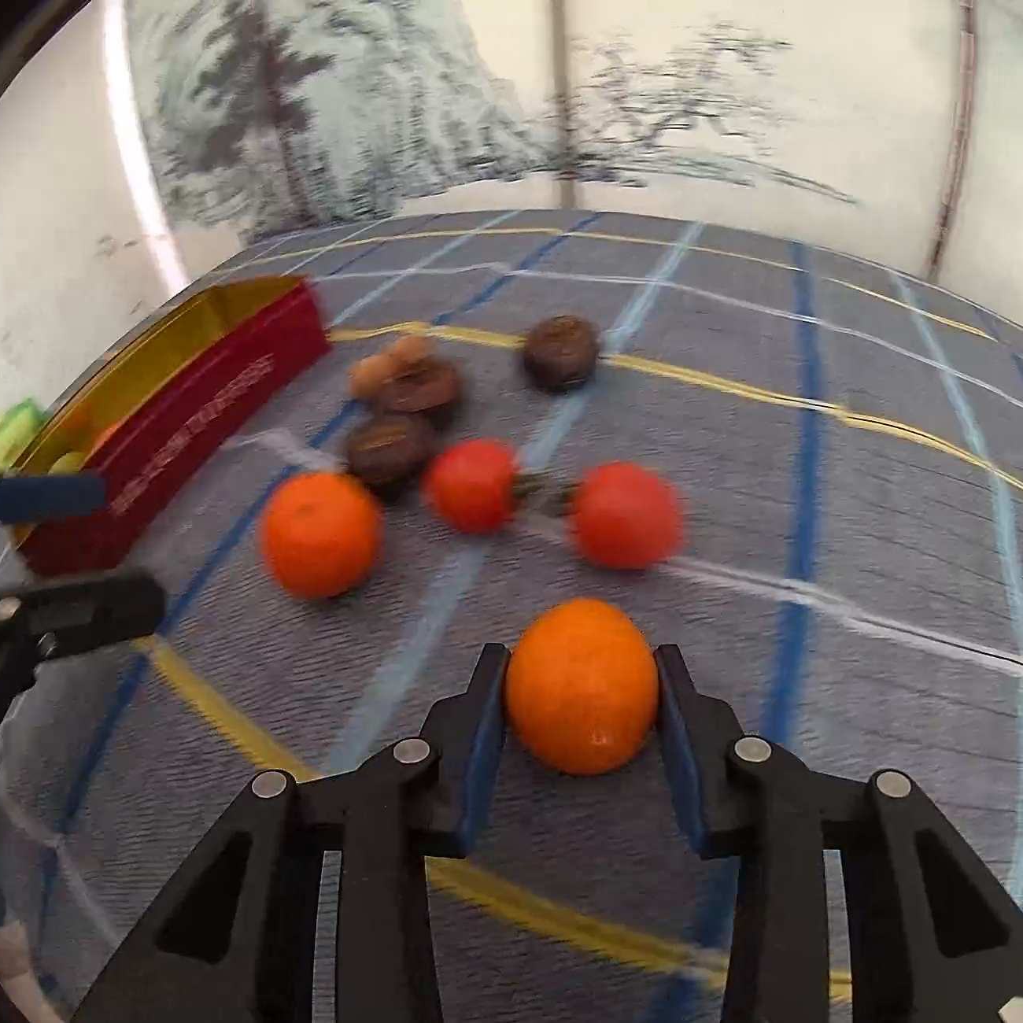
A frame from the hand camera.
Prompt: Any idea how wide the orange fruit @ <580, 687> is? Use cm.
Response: 3

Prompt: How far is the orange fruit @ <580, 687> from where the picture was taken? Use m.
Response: 0.09

